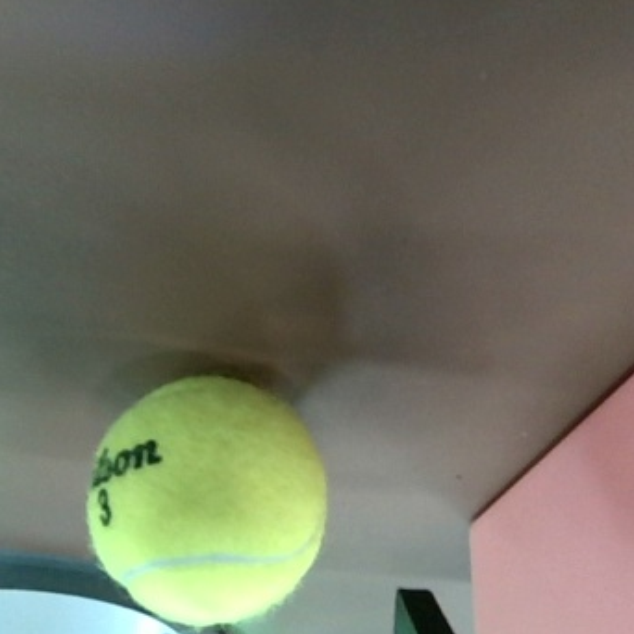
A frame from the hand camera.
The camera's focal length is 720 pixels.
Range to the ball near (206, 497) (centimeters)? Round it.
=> 17 centimeters
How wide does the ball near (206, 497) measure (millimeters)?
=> 65 millimeters
